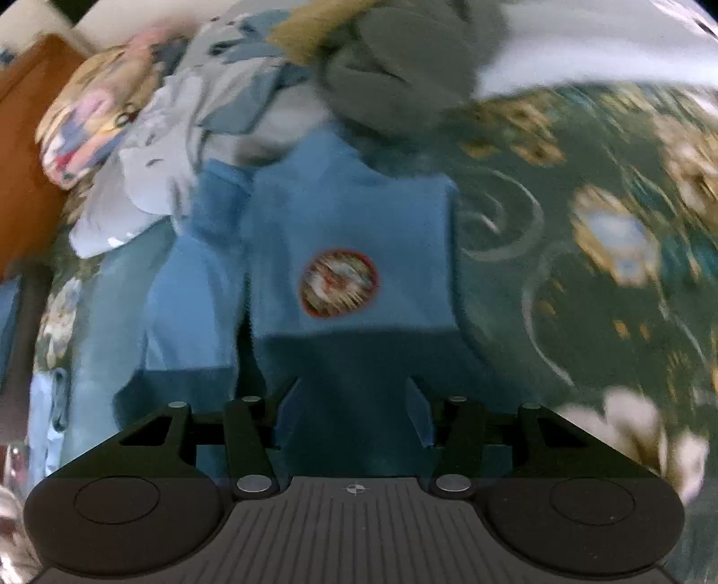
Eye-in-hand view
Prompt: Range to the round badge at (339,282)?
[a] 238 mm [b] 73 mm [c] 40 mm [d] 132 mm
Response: [a] 238 mm

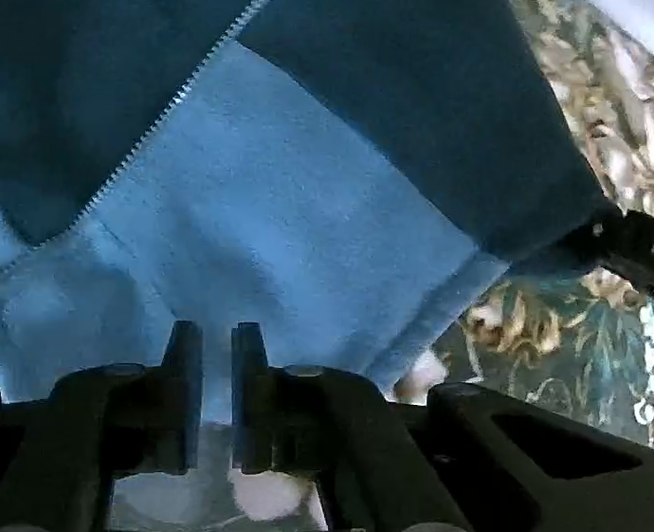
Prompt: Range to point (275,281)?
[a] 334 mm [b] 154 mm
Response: [a] 334 mm

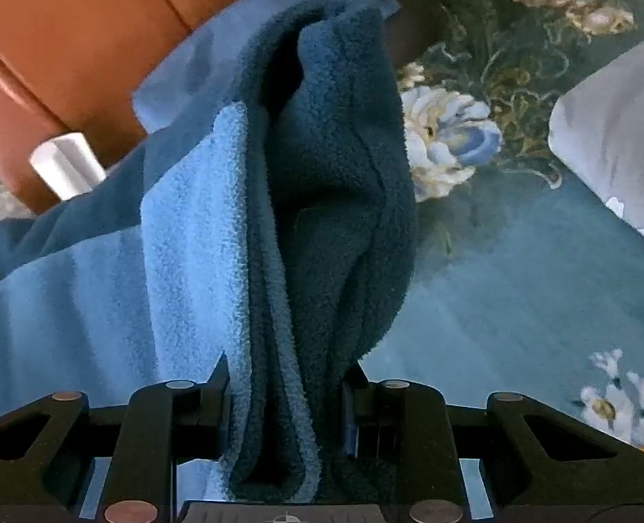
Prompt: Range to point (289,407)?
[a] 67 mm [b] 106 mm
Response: [b] 106 mm

